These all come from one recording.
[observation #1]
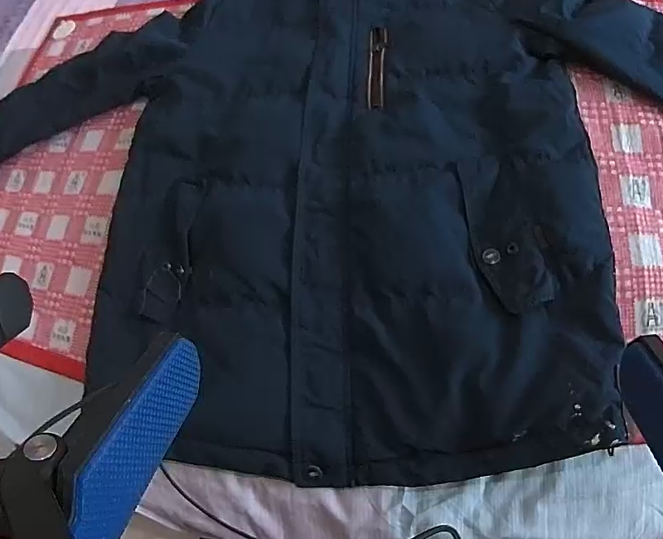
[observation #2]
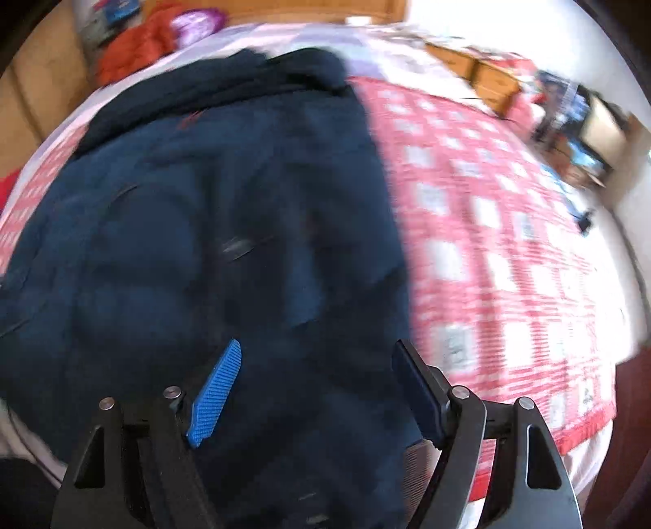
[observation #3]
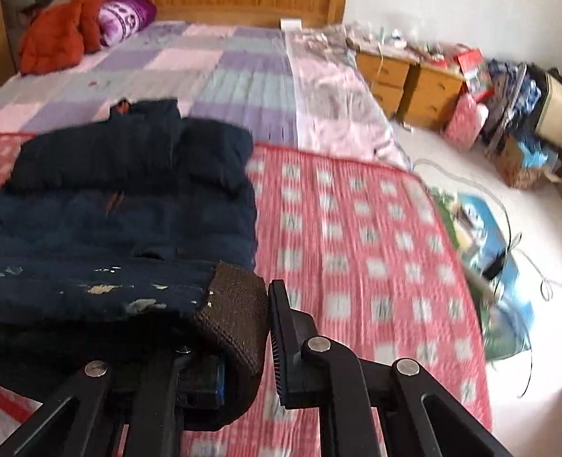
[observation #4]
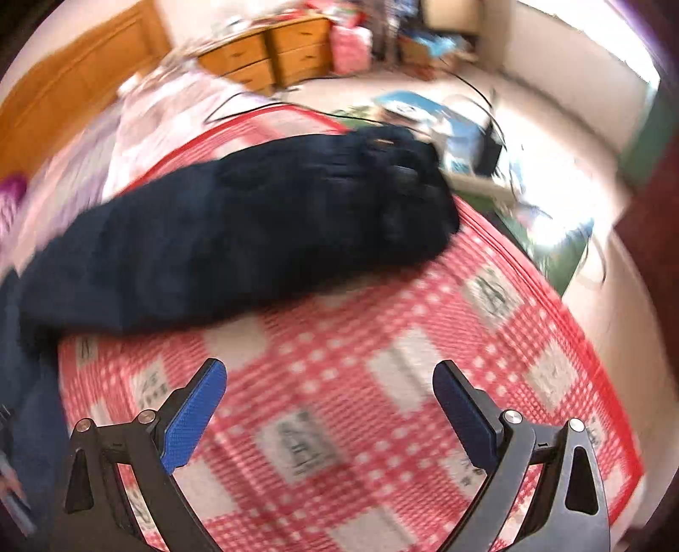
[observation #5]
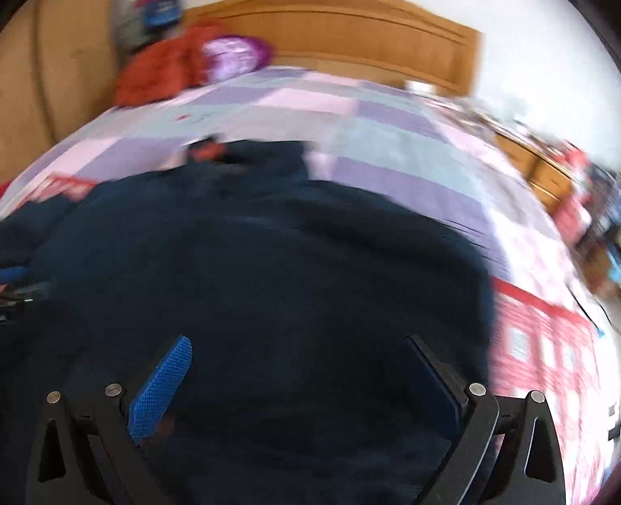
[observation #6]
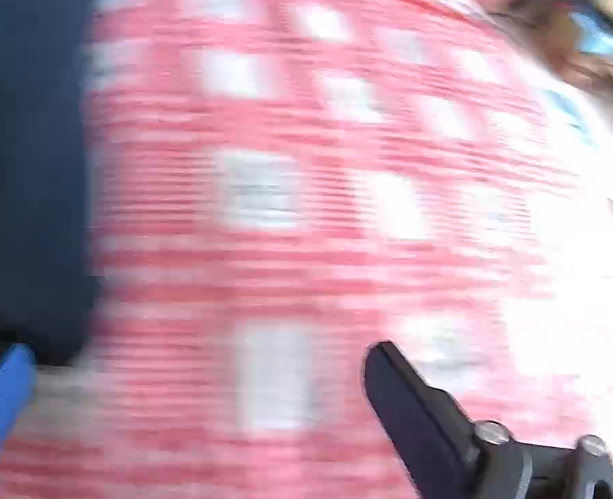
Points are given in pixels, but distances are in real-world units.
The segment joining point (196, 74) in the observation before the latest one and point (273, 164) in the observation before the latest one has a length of 42.1 in.
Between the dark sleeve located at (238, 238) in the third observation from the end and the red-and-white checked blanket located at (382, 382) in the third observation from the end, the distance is 4.8 in.
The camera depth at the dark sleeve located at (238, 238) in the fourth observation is 6.2 in.
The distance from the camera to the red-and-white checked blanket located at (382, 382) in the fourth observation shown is 5.0 in.
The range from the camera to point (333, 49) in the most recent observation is 10.9 in.
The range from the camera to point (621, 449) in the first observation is 17.0 in.
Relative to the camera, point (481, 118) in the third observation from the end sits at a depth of 41.6 in.
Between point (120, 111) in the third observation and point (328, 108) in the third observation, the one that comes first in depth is point (120, 111) in the third observation.
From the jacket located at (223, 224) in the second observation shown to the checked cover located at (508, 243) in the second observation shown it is 11.2 in.
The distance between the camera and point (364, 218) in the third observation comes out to 22.3 in.
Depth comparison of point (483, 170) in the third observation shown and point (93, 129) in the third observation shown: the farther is point (483, 170) in the third observation shown.
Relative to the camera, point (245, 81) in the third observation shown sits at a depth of 37.3 in.
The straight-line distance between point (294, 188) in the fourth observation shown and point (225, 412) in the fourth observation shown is 5.4 in.
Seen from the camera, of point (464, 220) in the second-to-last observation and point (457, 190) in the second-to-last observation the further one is point (457, 190) in the second-to-last observation.
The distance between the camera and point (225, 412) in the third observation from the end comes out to 4.9 in.
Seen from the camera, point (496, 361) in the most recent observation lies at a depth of 8.0 in.
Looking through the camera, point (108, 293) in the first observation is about 24.7 in away.
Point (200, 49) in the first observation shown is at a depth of 29.5 in.
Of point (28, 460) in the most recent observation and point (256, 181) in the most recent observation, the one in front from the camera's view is point (28, 460) in the most recent observation.
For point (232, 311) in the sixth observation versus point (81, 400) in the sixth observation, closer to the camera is point (81, 400) in the sixth observation.
